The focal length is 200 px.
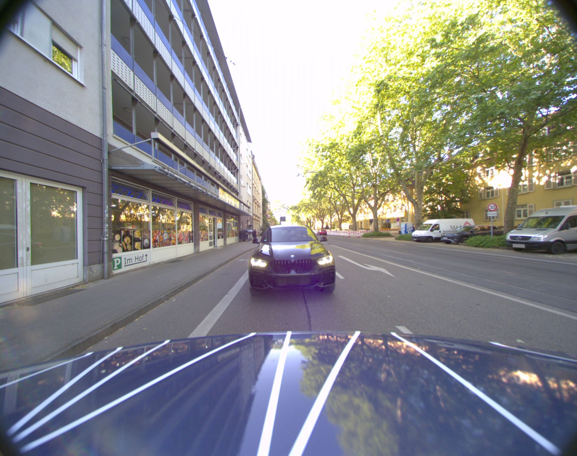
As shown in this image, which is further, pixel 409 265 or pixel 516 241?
pixel 516 241

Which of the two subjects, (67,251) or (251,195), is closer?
(67,251)

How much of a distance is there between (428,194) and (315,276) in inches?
1543

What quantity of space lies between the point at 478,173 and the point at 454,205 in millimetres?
5730

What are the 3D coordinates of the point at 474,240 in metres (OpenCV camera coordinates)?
(14.14, 0.79, 15.46)

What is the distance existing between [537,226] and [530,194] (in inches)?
614

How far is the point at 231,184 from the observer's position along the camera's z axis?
2089cm

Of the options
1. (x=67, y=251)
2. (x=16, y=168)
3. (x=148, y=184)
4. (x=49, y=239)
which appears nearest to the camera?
(x=16, y=168)

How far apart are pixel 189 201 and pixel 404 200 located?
152 feet

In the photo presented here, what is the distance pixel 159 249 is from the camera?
335 inches

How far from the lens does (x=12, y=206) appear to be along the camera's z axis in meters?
3.86

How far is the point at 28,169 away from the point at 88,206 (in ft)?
4.53

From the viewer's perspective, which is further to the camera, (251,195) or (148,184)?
(251,195)

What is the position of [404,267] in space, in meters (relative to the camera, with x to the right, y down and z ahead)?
(4.57, 1.50, 8.09)

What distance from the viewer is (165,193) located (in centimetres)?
878

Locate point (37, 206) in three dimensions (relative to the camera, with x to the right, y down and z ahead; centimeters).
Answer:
(-533, -50, 427)

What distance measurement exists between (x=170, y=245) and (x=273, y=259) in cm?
723

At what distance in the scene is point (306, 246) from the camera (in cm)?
561

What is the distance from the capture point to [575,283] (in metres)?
5.51

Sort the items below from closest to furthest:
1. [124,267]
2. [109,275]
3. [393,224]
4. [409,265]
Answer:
[109,275]
[124,267]
[409,265]
[393,224]

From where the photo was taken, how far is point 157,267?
322 inches

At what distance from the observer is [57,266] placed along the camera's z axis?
4.66 meters

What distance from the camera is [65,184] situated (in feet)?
15.4
